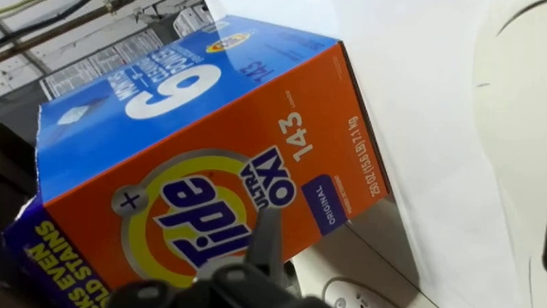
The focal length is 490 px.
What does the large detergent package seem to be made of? It seems to be made of cardboard.
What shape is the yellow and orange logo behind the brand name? The logo is round, with circular rings.
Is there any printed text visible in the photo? Yes, there is printed text visible.
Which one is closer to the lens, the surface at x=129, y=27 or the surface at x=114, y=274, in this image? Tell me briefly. The surface at x=114, y=274, by the look of it.
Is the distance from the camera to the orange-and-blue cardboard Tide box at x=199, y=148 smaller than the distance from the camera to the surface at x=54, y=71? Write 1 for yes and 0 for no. 1
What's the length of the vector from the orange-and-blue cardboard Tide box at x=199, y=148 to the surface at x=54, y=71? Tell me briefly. Close to 75.7 inches.
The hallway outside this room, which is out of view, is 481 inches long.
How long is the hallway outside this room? 481 inches
